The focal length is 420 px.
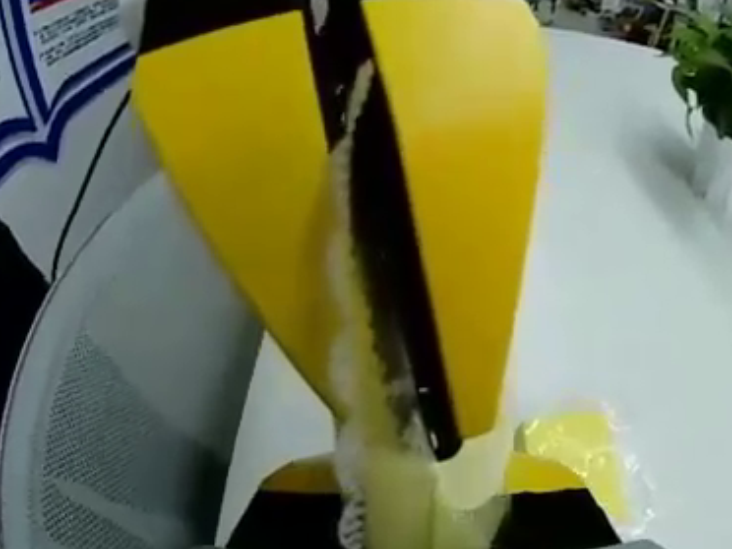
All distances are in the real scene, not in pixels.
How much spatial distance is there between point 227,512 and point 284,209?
1.037ft

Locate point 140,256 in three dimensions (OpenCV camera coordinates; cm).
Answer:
(-20.5, -1.5, 33.6)

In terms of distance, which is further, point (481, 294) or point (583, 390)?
point (583, 390)

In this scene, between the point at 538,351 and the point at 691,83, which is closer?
the point at 538,351

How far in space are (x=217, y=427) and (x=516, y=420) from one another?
27.1 cm

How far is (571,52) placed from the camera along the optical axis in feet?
3.64

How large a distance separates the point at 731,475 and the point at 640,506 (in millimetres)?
110

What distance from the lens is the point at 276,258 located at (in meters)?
0.06

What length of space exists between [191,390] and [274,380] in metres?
0.08

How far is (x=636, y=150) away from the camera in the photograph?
62.8cm

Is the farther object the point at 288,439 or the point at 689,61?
the point at 689,61

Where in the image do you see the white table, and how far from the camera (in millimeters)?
(675, 317), 367 millimeters

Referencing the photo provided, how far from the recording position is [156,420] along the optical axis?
1.010ft

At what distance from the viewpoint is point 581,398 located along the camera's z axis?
32.3 centimetres

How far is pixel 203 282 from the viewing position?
39.7 centimetres

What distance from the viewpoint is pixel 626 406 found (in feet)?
1.01

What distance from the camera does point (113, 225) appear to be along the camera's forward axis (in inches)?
12.41

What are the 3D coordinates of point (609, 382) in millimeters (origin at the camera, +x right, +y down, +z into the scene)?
(224, 103, 329)
